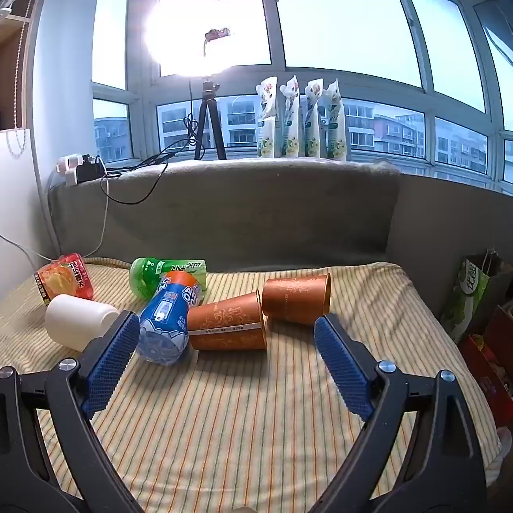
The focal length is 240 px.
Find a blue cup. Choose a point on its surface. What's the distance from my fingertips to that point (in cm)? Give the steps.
Where the fingertips would meet: at (226, 317), depth ≈ 12.9 cm
Blue cup: at (168, 321), depth ≈ 25.1 cm
Forward = object depth − fingertip depth = 25.1 − 12.9 = 12.2 cm
Right of the fingertips ≈ -6.2 cm
Down from the fingertips ≈ 4.0 cm
Distance = √(forward² + right² + down²) = √(12.2² + (-6.2)² + 4.0²) = 14.3 cm
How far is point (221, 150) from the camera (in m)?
0.522
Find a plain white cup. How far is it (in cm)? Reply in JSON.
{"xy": [80, 321], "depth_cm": 24.7}
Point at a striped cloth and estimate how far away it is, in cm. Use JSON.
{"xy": [223, 414], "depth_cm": 19.5}
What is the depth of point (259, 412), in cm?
19.4
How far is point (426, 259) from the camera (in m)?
0.437
